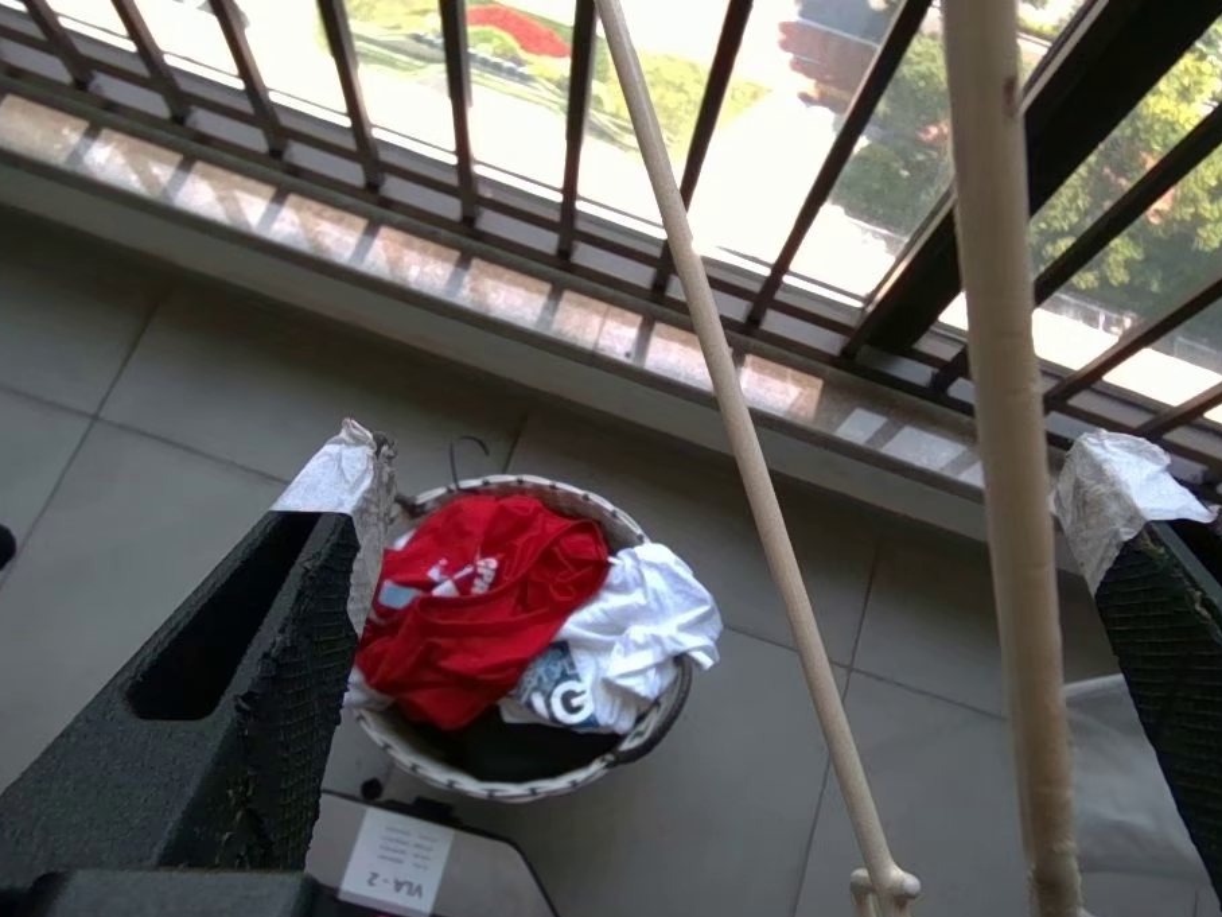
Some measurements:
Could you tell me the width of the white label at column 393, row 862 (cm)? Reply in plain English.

The physical width of the white label at column 393, row 862 comes out to 10cm.

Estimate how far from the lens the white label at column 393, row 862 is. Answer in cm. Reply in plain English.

The camera is separated from the white label at column 393, row 862 by 94cm.

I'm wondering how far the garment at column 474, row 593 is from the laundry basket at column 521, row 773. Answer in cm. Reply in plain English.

distance from the laundry basket at column 521, row 773 to the garment at column 474, row 593 is roughly 21cm

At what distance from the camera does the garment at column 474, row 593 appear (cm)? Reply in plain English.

From the viewpoint of this photo, the garment at column 474, row 593 is 88cm away.

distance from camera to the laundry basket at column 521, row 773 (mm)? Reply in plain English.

The estimated depth of the laundry basket at column 521, row 773 from the camera is 932mm.

